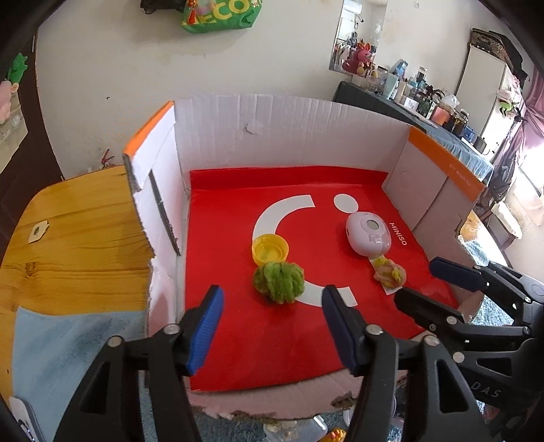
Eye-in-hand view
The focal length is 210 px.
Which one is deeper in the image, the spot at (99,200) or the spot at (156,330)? The spot at (99,200).
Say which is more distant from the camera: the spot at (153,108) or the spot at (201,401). The spot at (153,108).
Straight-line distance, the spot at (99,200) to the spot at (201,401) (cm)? About 28 centimeters.
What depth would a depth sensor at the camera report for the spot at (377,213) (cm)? About 24 centimeters.
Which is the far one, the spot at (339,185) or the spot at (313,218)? The spot at (339,185).
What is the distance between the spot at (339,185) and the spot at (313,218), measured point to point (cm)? About 7 centimeters.
